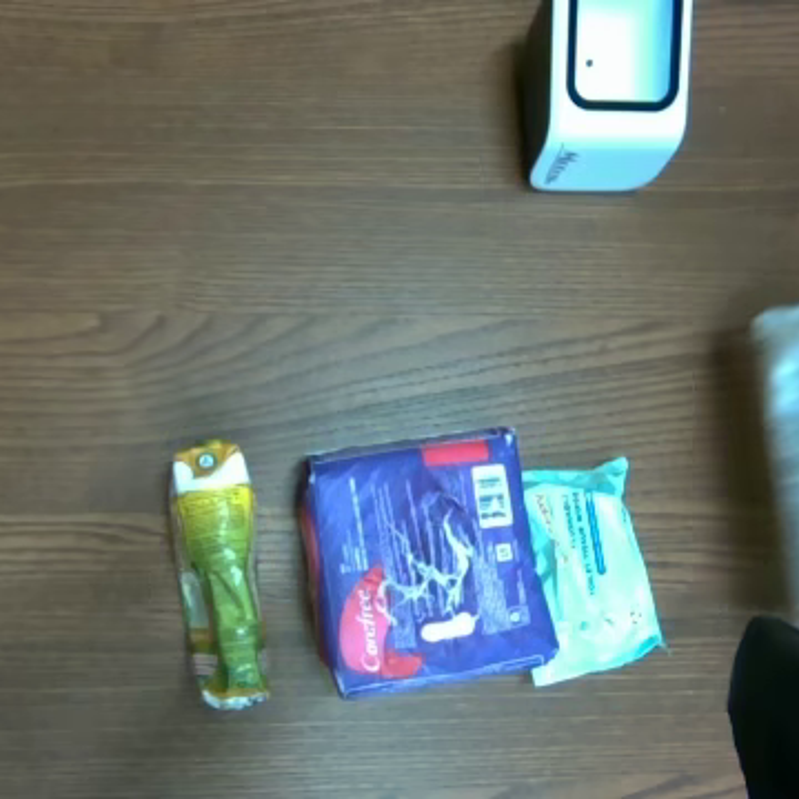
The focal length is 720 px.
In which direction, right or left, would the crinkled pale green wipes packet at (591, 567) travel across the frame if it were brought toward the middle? Left.
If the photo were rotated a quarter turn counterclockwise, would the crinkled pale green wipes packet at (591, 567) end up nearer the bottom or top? Top.
